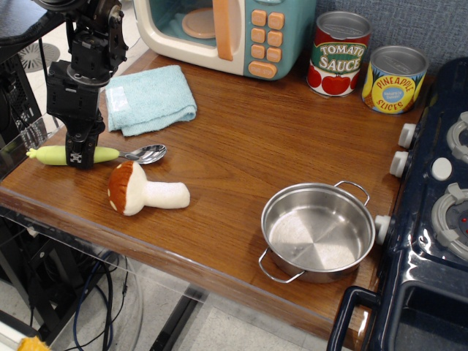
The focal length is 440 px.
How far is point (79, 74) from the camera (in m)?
0.421
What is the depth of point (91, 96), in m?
0.432
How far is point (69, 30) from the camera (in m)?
0.402
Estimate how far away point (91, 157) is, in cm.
46.3
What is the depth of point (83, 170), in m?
0.481
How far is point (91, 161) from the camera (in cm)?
46.9
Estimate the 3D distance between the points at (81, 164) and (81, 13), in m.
0.177
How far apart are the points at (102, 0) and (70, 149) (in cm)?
15.9
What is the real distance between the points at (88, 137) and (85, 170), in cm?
4.9
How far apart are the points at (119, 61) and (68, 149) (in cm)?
10.3
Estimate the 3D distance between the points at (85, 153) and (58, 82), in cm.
7.6
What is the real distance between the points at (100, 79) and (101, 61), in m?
0.019
